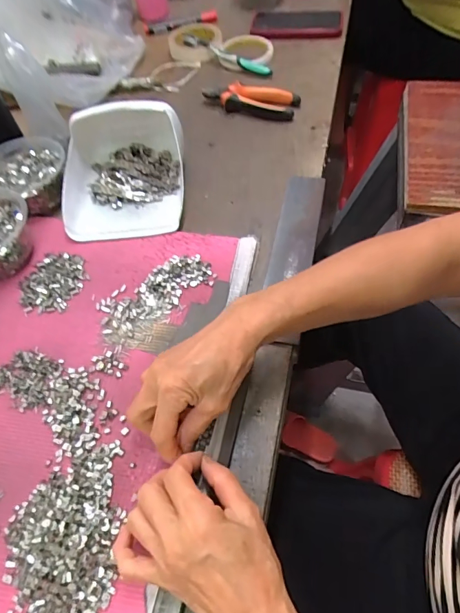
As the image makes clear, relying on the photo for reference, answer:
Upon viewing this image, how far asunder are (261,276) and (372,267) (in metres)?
0.146

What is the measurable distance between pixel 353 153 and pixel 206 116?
2.906 feet

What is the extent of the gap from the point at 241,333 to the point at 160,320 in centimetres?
13.6

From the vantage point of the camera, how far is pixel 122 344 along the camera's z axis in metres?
0.426

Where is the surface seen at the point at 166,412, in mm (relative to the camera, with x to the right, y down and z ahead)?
(-49, 82, 315)

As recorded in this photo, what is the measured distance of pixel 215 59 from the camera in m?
0.711

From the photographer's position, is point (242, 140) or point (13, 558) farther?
point (242, 140)

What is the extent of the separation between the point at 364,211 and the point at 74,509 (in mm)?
838

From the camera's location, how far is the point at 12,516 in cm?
34.6

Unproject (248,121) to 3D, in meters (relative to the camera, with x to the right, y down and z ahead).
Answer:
(0.029, -0.283, 0.625)

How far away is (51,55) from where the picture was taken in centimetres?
73.2

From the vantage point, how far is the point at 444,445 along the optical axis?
48.5cm

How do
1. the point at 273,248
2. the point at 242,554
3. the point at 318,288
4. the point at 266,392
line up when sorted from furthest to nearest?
the point at 273,248 > the point at 266,392 > the point at 318,288 > the point at 242,554

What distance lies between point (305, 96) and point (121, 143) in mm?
292

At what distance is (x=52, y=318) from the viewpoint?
17.74 inches

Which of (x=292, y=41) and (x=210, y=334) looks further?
(x=292, y=41)

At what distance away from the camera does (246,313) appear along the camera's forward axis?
33.8 cm

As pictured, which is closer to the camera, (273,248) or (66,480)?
(66,480)

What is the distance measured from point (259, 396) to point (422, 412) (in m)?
0.245

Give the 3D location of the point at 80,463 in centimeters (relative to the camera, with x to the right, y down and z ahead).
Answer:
(-13.2, 13.9, 36.2)

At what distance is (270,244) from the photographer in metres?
0.492

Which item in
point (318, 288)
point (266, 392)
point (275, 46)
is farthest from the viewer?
point (275, 46)

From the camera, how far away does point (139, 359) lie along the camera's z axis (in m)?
0.416
